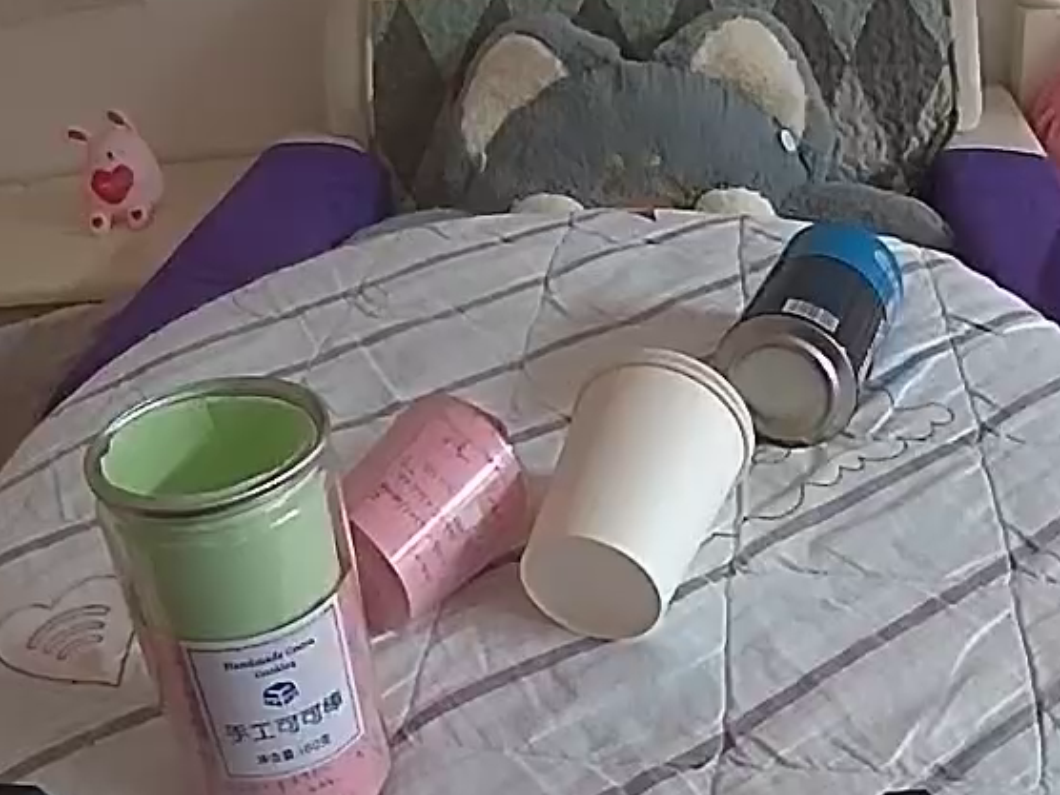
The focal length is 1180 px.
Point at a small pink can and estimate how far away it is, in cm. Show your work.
Position in the image: (426, 508)
Edges: (389, 425), (464, 586)
Apparent size = √((464 − 389)² + (586 − 425)²) = 178 px
Actual size ≈ 6.5 cm
Distance = focal length × actual size ÷ apparent size = 1180 × 6.5 ÷ 178 = 43.1 cm
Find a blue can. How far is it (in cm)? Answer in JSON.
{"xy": [811, 328], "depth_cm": 47.0}
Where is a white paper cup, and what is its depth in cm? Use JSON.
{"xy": [637, 485], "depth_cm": 40.7}
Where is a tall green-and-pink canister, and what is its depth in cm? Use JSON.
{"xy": [246, 618], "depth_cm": 30.8}
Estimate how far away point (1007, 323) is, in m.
0.562
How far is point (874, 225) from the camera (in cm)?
104.3
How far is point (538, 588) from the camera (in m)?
0.417
